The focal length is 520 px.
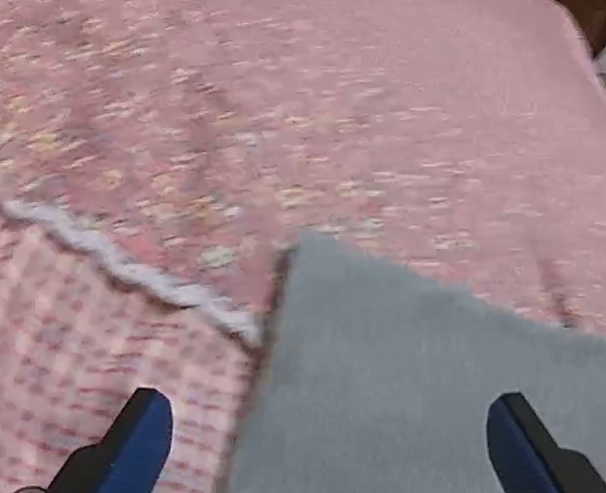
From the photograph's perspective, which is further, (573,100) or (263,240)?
(573,100)

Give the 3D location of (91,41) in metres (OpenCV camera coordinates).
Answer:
(-0.111, -0.107, 0.237)

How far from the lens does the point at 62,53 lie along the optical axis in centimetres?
21.8

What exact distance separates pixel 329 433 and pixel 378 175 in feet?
0.555

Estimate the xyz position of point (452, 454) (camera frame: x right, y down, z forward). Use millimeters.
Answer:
(57, 80, 180)

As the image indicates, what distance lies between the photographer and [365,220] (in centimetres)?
25.6

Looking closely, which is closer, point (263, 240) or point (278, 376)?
point (278, 376)

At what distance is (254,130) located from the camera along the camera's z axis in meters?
0.257

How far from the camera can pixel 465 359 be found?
217mm

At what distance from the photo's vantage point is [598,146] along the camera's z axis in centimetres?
75.3

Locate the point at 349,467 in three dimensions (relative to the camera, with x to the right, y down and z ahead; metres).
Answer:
(0.015, 0.072, 0.157)

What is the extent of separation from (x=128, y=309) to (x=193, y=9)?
0.242 m

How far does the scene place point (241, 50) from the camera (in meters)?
0.308

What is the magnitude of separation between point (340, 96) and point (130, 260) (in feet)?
0.712

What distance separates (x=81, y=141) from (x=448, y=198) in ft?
0.734

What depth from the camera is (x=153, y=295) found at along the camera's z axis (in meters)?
0.161

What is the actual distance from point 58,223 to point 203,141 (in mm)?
92

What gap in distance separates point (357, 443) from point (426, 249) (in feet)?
0.434

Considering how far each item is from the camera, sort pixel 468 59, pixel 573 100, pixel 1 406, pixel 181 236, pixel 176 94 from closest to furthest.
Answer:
pixel 1 406 < pixel 181 236 < pixel 176 94 < pixel 468 59 < pixel 573 100

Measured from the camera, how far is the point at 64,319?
13.6cm

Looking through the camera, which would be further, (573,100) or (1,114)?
(573,100)

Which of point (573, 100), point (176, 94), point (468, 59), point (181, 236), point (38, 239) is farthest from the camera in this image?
point (573, 100)

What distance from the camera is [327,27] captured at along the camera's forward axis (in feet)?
1.360
